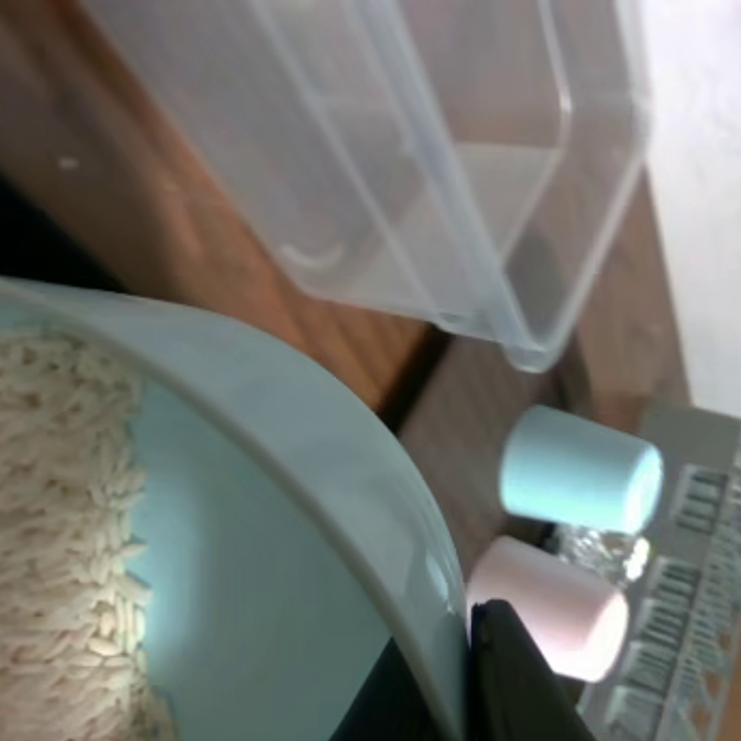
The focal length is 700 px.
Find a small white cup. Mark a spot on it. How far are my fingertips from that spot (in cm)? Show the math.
Where the fingertips would meet: pixel (454, 633), depth ≈ 9.5 cm
Small white cup: pixel (581, 472), depth ≈ 42.2 cm
Forward = object depth - fingertip depth = 42.2 - 9.5 = 32.7 cm
Right of the fingertips ≈ 7.3 cm
Down from the fingertips ≈ 1.8 cm
Total distance = √(forward² + right² + down²) = √(32.7² + 7.3² + 1.8²) = 33.6 cm
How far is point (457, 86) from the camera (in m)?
0.296
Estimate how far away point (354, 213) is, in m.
0.196
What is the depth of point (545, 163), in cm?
28.4
